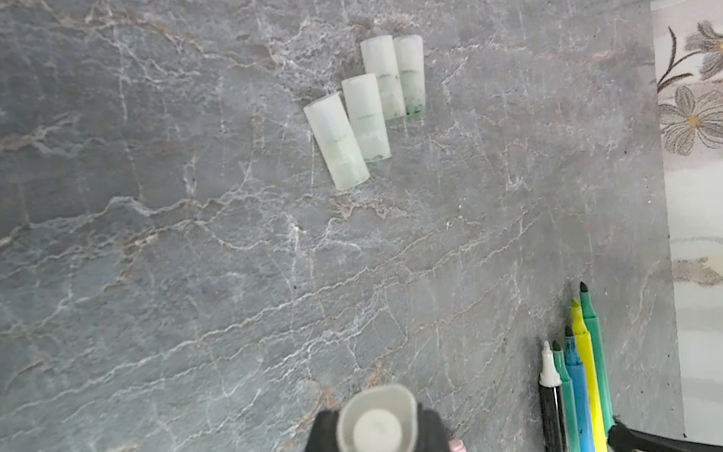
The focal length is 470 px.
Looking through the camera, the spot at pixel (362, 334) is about 0.21 m away.
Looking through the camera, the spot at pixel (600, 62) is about 0.46 m away.
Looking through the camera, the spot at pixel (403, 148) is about 0.23 m away.
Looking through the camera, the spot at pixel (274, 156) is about 0.18 m away.
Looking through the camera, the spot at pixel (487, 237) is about 0.29 m away.
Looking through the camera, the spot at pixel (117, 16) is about 0.14 m away.
